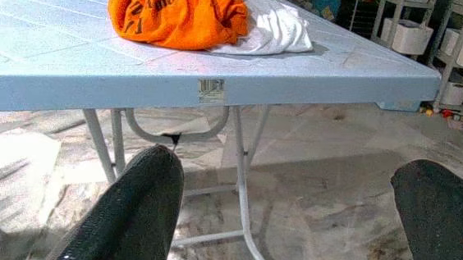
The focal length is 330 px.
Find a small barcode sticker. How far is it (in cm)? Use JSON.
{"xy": [210, 87], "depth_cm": 41.4}
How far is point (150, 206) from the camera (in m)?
0.075
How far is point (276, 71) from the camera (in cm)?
44.4
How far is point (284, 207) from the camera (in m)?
1.307
